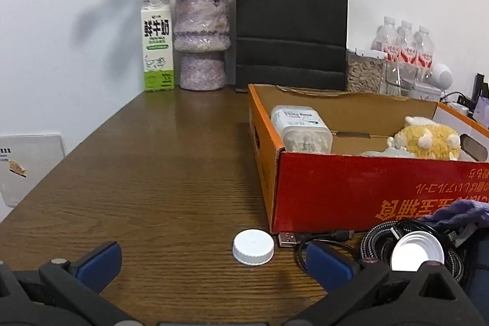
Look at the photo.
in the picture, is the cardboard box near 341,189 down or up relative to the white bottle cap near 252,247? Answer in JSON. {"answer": "up"}
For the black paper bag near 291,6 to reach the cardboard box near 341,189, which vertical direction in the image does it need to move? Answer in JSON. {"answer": "down"}
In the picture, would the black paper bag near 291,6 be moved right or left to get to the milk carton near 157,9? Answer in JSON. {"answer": "left"}
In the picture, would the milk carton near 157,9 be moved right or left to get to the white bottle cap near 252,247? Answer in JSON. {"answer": "right"}
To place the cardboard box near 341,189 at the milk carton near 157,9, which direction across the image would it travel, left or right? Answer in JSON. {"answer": "left"}
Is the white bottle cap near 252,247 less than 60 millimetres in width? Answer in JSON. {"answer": true}
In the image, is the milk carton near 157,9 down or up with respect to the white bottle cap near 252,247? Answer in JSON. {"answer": "up"}
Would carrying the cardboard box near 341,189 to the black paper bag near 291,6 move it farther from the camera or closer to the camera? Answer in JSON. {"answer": "farther"}
